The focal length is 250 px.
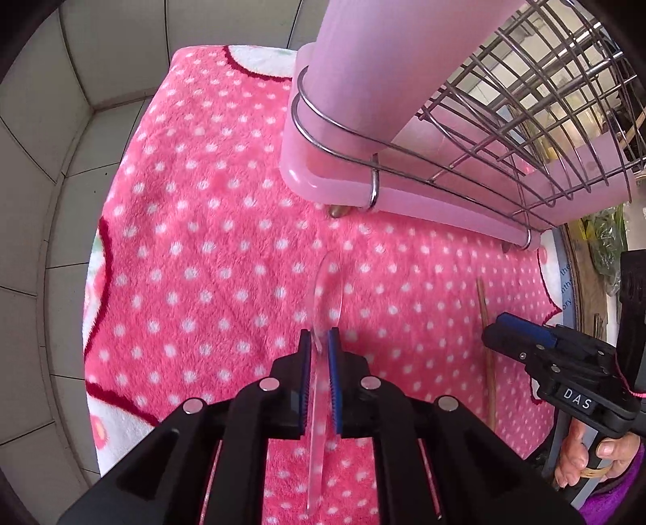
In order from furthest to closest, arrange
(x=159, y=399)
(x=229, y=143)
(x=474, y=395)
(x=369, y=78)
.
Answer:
(x=474, y=395) → (x=229, y=143) → (x=159, y=399) → (x=369, y=78)

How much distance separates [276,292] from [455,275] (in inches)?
5.42

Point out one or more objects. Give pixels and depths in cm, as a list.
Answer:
- pink dotted fleece cloth [210,226]: 13.3 cm

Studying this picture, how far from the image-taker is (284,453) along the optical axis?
12.0 centimetres

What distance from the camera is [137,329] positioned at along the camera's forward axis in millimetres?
107

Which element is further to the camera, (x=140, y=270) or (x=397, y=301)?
(x=397, y=301)

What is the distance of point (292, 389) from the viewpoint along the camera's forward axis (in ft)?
0.258

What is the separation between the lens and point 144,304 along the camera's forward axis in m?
0.112

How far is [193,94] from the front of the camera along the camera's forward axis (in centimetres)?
13.6

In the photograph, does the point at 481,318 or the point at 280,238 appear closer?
the point at 280,238

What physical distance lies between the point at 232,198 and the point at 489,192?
0.618 feet

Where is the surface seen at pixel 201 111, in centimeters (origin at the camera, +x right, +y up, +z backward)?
(-8.7, 11.8, -13.8)

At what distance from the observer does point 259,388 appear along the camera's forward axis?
75mm

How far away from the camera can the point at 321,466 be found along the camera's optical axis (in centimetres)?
12.3

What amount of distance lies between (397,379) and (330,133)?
0.151m

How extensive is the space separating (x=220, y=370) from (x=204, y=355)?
0.011 metres

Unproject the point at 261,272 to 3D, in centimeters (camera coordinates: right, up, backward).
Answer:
(-3.4, 0.1, -13.7)

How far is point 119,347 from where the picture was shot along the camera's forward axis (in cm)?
10.0
